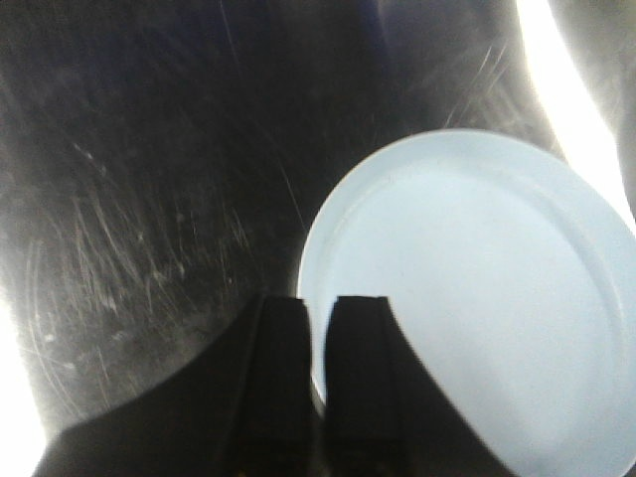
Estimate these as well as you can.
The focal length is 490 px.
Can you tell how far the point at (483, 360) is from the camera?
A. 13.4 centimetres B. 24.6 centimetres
B
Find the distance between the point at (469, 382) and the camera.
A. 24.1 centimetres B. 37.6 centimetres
A
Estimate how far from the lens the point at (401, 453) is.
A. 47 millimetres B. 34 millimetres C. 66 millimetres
C
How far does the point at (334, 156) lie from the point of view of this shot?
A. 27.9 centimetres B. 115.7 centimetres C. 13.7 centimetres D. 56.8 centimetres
A
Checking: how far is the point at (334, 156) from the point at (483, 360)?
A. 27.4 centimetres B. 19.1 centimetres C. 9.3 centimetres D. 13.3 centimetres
D
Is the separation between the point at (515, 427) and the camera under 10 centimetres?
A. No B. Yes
A
